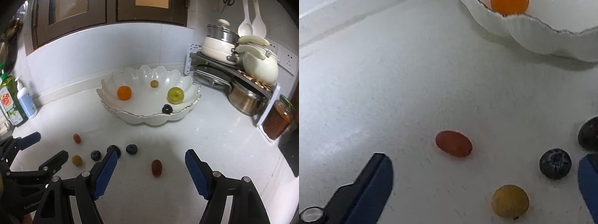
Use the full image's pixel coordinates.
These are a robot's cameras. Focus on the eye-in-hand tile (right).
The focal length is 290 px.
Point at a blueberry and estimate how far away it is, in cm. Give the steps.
Pixel: (556, 164)
Endpoints: (544, 175), (567, 152)
Size in pixels = sqrt((567 - 544)^2 + (175 - 152)^2) = 33 px
Actual size: about 2.2 cm
Depth = focal length * actual size / size in pixels = 290 * 2.2 / 33 = 19.3 cm
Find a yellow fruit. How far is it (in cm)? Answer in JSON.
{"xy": [511, 202], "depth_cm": 16.3}
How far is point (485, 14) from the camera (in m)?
0.251
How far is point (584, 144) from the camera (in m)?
0.200
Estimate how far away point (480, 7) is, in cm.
24.7
